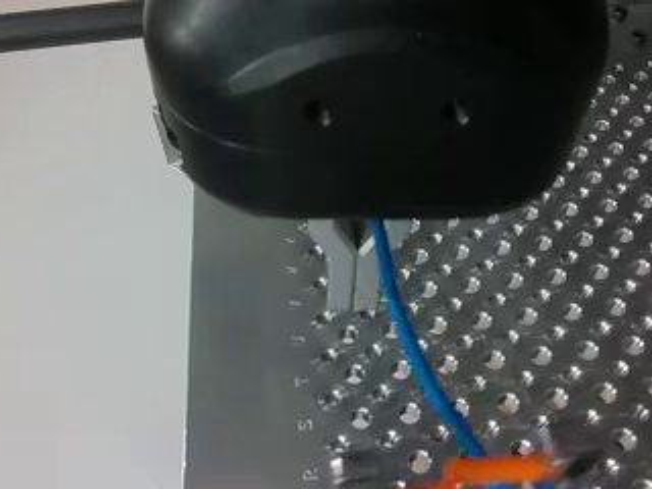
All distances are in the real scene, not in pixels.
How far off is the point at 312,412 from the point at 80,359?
0.129 meters

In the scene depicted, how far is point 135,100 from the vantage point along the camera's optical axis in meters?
0.453

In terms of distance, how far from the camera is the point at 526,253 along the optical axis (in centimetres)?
30.3

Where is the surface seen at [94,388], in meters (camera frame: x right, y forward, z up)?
(-0.112, 0.295, -0.069)

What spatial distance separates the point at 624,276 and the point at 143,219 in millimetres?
261

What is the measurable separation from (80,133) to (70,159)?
0.091ft

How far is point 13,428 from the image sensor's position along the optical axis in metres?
0.283

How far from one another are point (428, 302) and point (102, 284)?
17.8 centimetres

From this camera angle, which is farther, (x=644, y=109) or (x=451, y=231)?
(x=644, y=109)

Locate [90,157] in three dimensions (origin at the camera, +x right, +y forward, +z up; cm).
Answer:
(-15.6, 40.9, 5.7)

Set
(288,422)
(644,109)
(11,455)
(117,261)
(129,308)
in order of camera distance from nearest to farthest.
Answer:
(288,422) < (11,455) < (129,308) < (117,261) < (644,109)

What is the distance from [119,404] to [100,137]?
8.23 inches

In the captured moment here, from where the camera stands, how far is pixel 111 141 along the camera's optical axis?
42.1cm

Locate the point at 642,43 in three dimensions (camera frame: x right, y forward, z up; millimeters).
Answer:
(203, 408, 128)

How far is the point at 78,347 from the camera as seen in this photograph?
0.311 meters

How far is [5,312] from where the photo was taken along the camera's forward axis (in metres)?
0.327

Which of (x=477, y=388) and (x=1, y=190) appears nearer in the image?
(x=477, y=388)

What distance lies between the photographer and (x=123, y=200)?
0.381 m

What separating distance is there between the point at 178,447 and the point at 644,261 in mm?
232

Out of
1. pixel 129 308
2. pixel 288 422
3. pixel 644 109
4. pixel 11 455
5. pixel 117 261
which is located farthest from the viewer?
pixel 644 109

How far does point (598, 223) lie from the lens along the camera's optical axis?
0.316 metres

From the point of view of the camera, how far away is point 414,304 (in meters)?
0.287

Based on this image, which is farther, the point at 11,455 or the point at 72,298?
the point at 72,298
